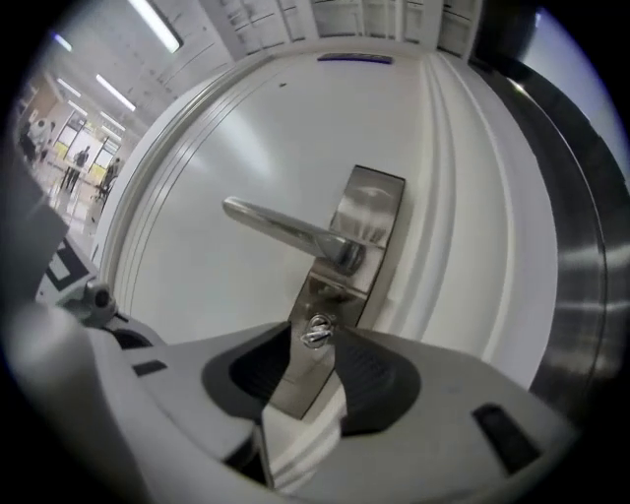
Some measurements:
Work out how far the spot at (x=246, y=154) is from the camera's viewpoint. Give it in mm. 234 mm.
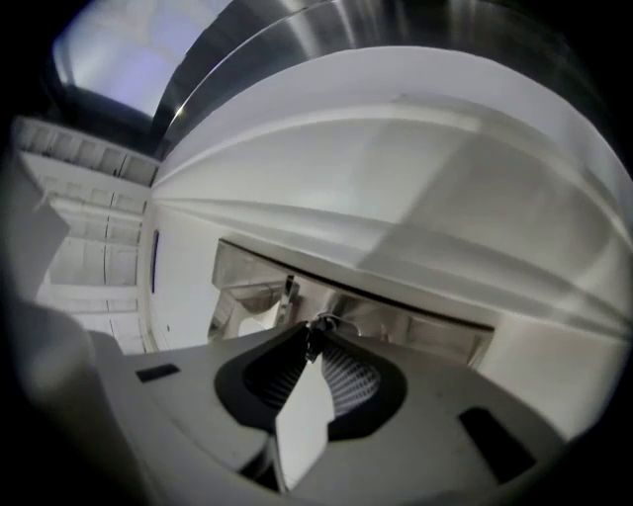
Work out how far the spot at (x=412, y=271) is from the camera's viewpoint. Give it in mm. 77 mm.
